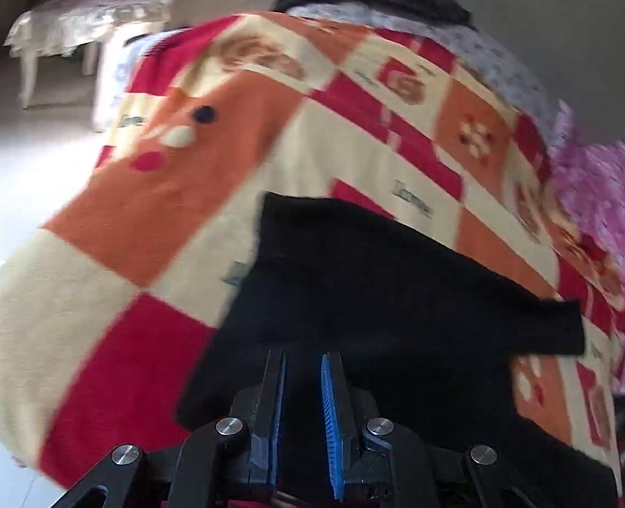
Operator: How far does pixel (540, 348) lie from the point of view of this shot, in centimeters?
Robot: The camera is 37.8 cm from pixel (540, 348).
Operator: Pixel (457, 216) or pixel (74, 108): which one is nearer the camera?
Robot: Pixel (457, 216) sits closer.
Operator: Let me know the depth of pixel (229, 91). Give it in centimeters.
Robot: Estimated at 38.1 cm.
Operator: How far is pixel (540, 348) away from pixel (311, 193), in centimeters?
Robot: Approximately 37.1 cm.
